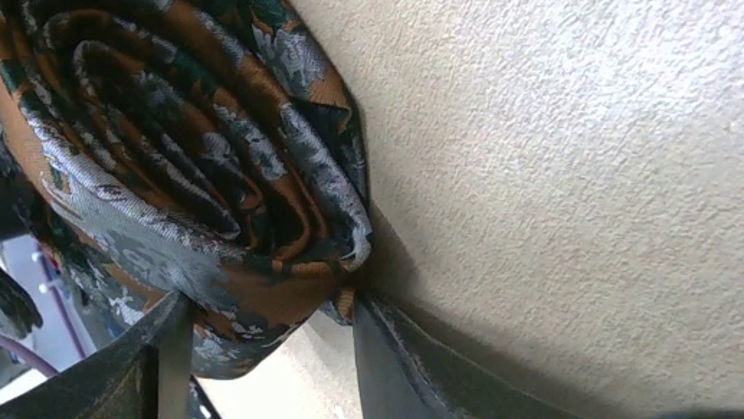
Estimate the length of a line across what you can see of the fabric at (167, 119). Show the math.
Physical size ≈ 6.7 cm
Endpoints: (36, 190), (314, 41)
Size in pixels = √((314 - 36)² + (190 - 41)²) = 315 px
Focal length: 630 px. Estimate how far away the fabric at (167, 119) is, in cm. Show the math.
Depth = focal length · physical size / size in pixels = 630 · 6.7 / 315 = 13.4 cm
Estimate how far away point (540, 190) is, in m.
0.100
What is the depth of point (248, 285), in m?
0.126
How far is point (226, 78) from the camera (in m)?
0.142
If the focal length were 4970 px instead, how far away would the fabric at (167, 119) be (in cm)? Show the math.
Depth = focal length · physical size / size in pixels = 4970 · 6.7 / 315 = 105.7 cm
